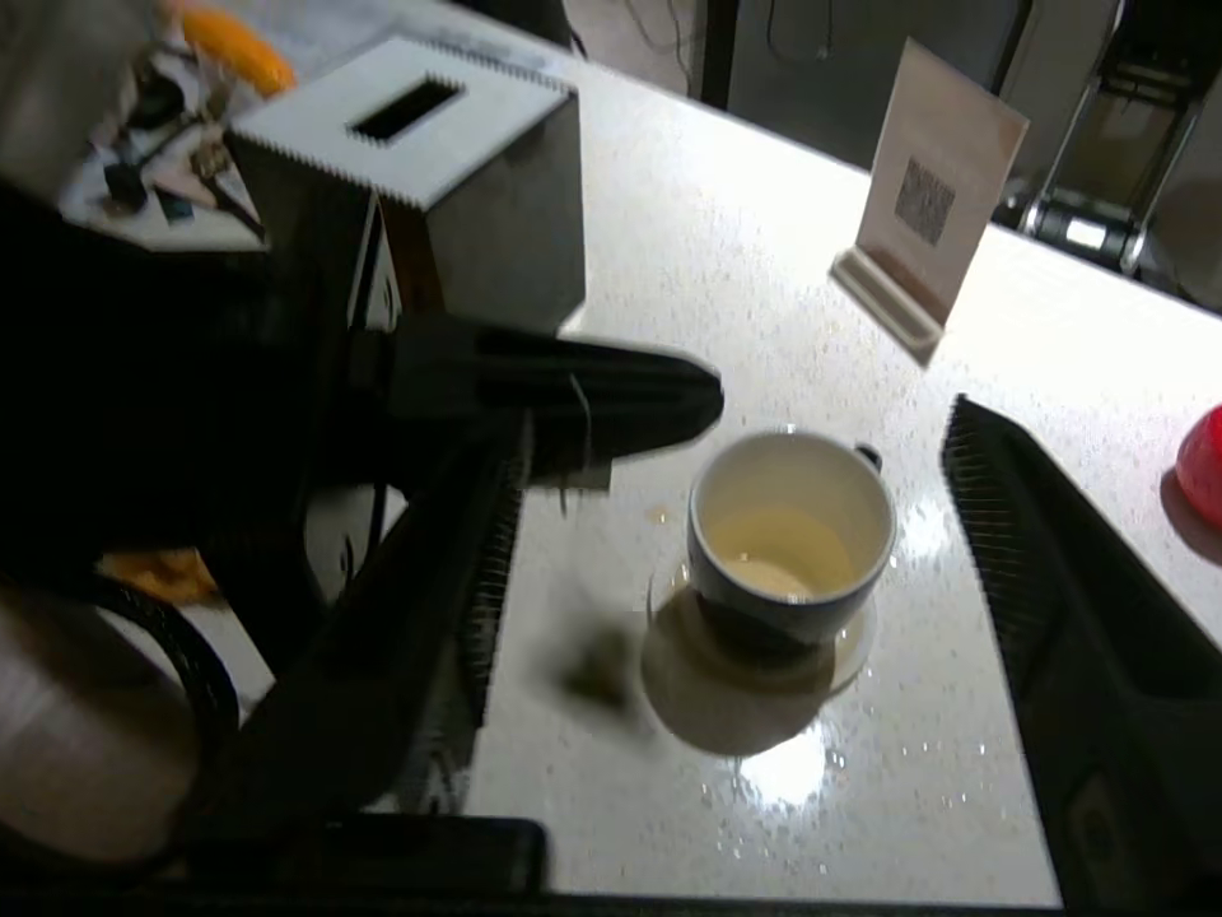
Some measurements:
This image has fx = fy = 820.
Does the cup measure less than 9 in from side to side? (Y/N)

Y

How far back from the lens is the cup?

15.6 in

